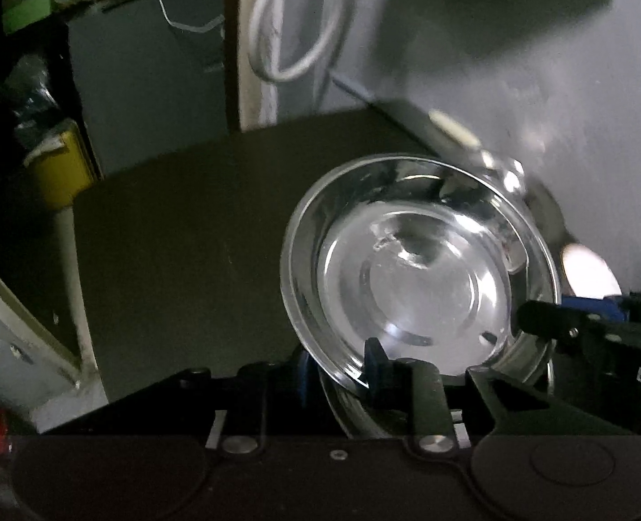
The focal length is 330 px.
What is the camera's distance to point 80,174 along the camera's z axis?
1.149 metres

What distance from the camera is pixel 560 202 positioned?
13.89 inches

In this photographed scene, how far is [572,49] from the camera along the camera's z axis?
0.816 ft

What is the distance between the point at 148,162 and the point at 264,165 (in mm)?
131

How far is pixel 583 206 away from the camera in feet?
1.073

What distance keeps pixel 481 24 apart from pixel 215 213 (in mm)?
409

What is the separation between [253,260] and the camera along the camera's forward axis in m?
0.262

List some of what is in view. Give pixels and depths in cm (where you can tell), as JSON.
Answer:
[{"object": "shiny steel plate", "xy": [420, 272]}, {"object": "dark table", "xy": [192, 227], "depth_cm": 27.4}, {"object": "dark cabinet", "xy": [147, 71], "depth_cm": 71.1}, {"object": "yellow container", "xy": [62, 169], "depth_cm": 106.8}]

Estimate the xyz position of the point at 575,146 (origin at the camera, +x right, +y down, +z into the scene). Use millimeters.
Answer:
(308, -142, 305)

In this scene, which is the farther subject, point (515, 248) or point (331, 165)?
point (331, 165)

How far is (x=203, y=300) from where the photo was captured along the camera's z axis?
0.766 ft

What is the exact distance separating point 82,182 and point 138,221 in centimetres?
130.4

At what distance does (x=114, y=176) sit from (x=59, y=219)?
128.5 centimetres

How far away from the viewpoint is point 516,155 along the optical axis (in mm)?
382

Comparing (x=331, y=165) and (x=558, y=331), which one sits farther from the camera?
(x=331, y=165)

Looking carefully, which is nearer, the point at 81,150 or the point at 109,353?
the point at 109,353

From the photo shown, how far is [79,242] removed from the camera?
0.821ft

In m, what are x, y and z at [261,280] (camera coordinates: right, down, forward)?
(-0.045, 0.015, 0.251)
